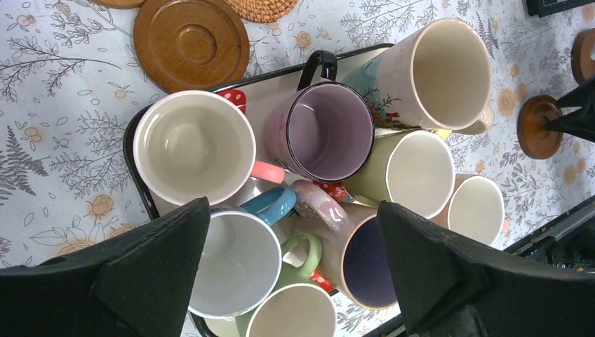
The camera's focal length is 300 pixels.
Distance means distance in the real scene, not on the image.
How far is point (380, 140) located from point (22, 195)? Tell me briefly.
Point (380, 140) and point (22, 195) are 33 cm apart.
Say the depth of point (107, 38). Answer in a sentence.
The estimated depth of point (107, 38) from the camera is 28 cm.
Does point (566, 234) fall at a range of less than 130 cm from the camera? (yes/no)
yes
